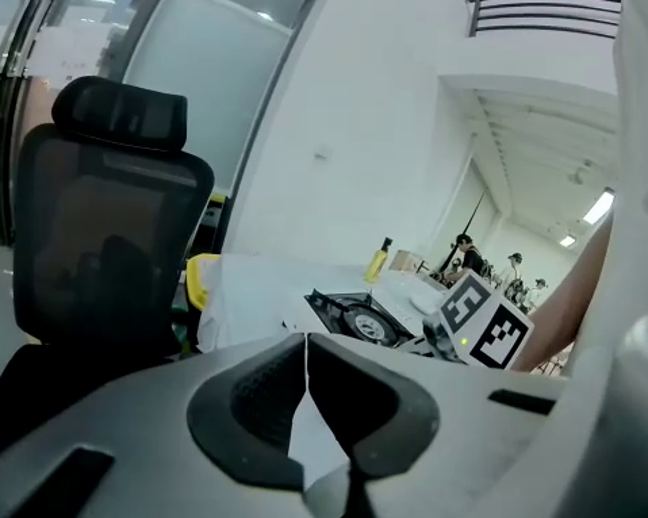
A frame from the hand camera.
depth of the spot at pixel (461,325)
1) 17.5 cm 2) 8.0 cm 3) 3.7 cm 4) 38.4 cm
1)
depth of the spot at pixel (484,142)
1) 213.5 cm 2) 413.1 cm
1)
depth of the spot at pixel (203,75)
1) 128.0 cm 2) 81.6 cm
2)
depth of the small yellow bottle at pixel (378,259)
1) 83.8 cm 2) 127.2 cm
1)
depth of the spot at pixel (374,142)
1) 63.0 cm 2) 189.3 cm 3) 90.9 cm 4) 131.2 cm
4)
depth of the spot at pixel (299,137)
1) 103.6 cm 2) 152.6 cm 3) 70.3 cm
1)
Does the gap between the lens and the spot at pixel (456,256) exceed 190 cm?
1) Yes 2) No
1)
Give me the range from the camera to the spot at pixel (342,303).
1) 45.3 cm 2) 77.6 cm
1)
